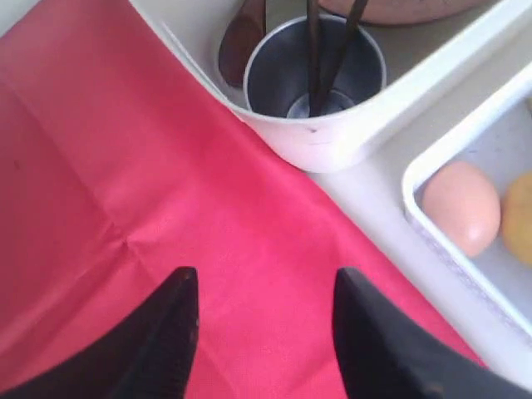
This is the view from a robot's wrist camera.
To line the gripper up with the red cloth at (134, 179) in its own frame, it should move 9.8 centimetres to the left and 3.6 centimetres down.
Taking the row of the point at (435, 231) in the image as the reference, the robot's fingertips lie below it.
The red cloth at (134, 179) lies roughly 22.5 centimetres from the fingertips.
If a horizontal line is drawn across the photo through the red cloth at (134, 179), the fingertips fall below it.
